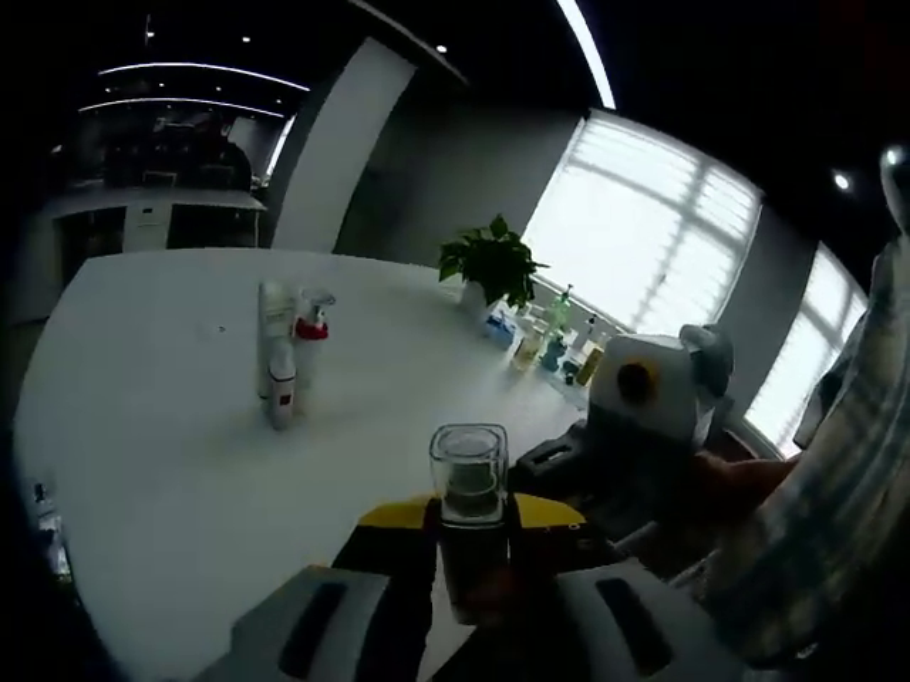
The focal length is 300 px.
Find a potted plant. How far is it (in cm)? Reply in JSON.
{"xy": [498, 266], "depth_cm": 101.3}
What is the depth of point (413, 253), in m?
2.912
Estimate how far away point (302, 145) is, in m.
1.748
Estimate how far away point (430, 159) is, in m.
2.643
